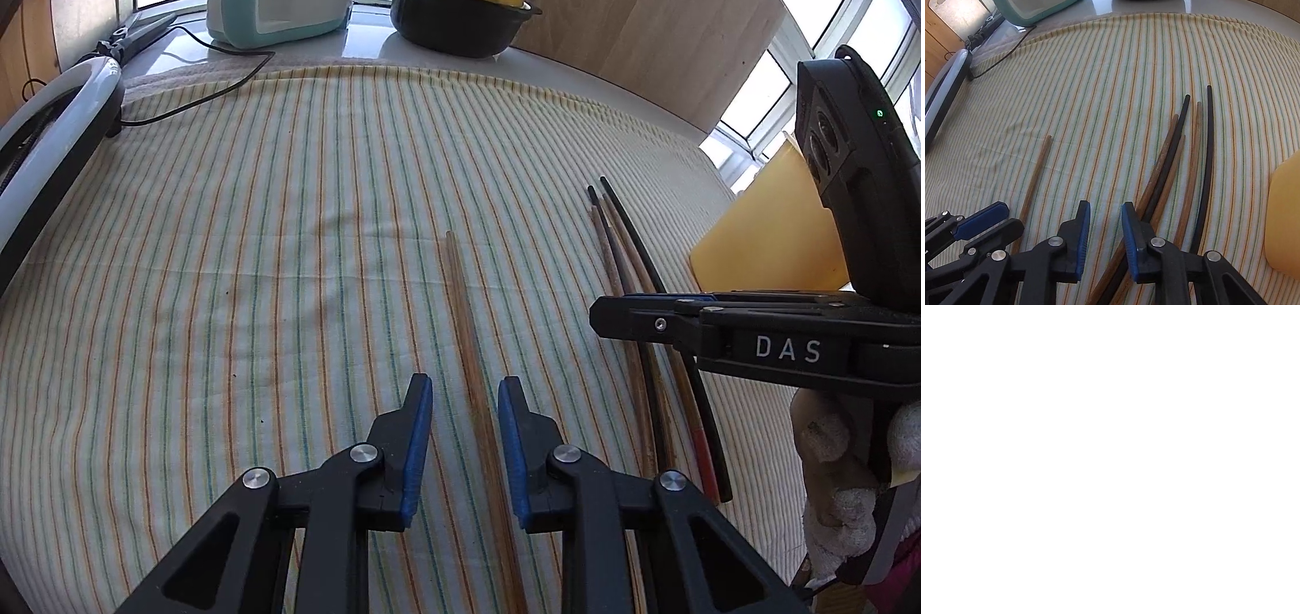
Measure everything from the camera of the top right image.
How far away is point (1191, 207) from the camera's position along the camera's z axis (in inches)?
4.83

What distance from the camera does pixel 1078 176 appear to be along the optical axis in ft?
0.490

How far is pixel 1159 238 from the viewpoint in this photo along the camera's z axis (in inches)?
3.19

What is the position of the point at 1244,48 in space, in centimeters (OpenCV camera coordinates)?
(16.5, -12.9, 16.1)

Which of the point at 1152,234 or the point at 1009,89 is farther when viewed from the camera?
the point at 1009,89

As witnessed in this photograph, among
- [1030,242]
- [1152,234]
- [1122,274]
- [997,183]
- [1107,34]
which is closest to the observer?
[1152,234]

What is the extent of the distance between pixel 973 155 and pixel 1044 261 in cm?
19.3

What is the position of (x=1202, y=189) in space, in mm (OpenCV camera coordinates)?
(66, 27, 124)

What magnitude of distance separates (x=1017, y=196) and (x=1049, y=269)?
0.113 m

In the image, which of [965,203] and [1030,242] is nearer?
[1030,242]

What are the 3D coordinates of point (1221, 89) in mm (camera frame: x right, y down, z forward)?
(104, -60, 150)

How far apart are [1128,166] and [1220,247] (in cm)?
9.6

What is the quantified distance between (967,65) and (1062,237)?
338 mm

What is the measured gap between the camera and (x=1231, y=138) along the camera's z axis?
0.133m

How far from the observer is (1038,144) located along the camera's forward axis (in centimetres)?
16.9

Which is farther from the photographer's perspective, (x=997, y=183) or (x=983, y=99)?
(x=983, y=99)

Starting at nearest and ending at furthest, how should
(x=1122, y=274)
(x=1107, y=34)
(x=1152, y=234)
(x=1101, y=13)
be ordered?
1. (x=1152, y=234)
2. (x=1122, y=274)
3. (x=1107, y=34)
4. (x=1101, y=13)

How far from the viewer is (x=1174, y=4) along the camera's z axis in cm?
22.2

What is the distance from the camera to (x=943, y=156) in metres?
0.204

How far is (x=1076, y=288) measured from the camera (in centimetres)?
11.7

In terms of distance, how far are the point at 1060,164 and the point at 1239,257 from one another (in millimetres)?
167

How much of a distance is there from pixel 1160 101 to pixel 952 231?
21.6cm

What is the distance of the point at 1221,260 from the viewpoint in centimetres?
6.1
